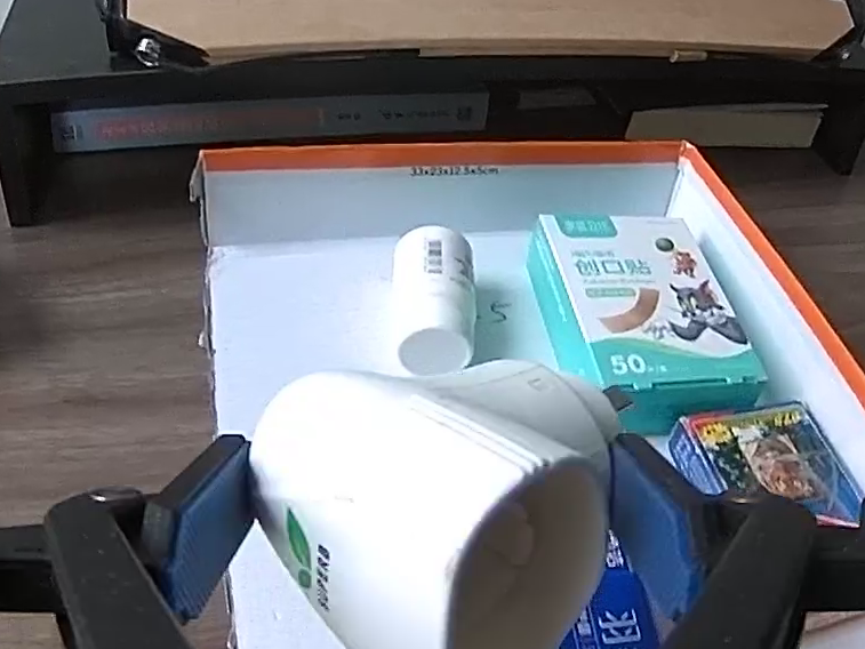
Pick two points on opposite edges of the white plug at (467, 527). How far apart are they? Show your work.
Actual size ≈ 5.4 cm
Edges: (261, 527), (608, 527)
Apparent size = 608 - 261 = 347 px
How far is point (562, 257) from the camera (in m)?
0.34
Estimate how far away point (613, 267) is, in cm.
33.4
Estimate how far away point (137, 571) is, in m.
0.08
